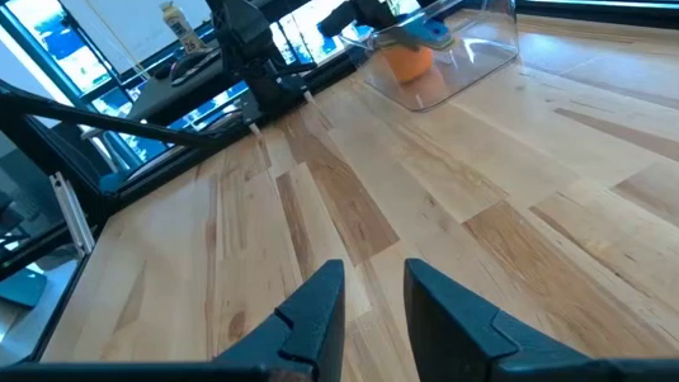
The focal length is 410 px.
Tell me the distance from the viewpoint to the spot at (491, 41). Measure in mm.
Looks like 472 mm.
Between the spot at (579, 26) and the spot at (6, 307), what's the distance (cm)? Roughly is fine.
My estimate is 354 cm.
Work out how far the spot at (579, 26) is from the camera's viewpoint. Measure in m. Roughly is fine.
0.48 m or so.
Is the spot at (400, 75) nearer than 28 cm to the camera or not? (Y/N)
N.
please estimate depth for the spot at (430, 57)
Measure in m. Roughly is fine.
I'd say 0.47 m.
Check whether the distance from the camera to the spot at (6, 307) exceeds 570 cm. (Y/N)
N.
